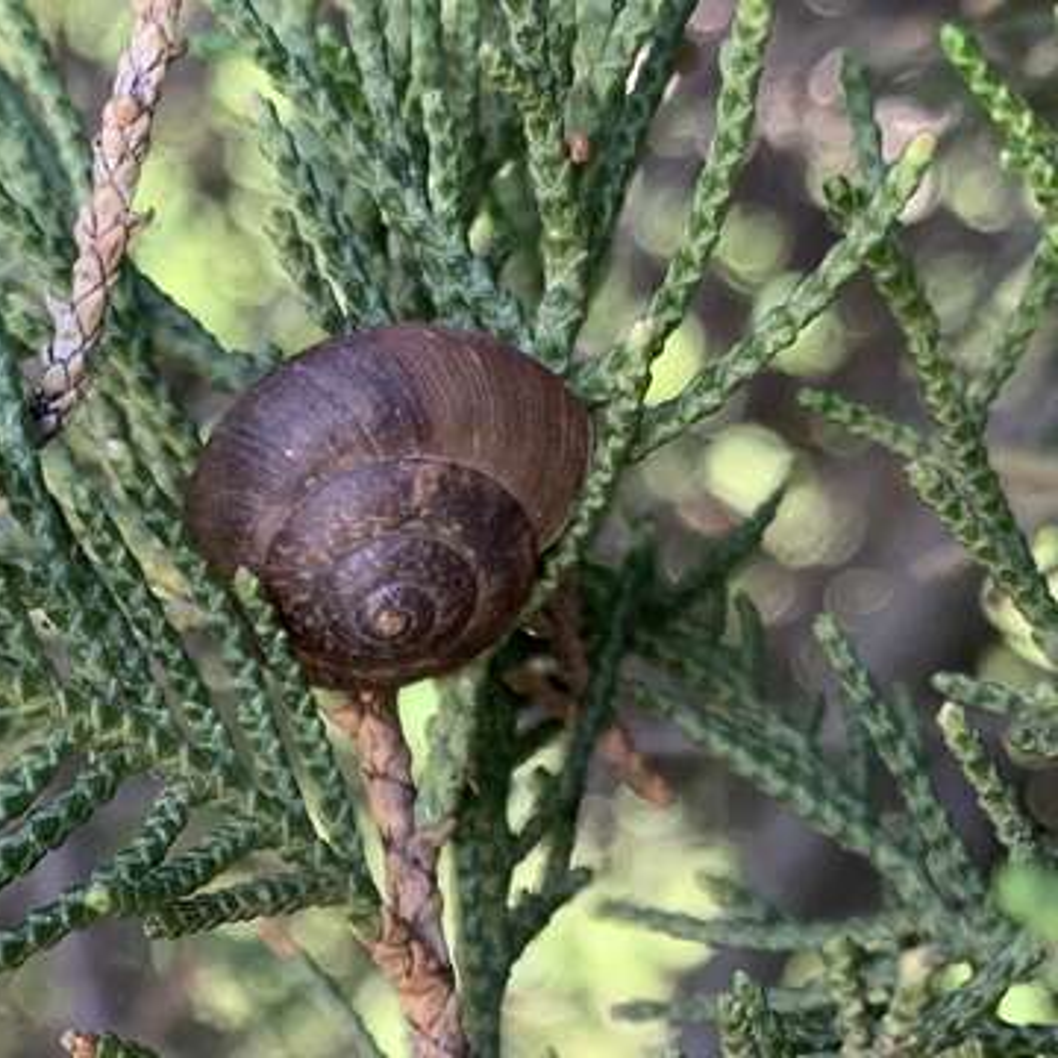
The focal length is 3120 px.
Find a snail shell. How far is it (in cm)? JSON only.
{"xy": [392, 495], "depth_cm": 16.8}
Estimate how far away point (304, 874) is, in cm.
16.9
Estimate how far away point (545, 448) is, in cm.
17.0
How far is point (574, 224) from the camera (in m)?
0.18
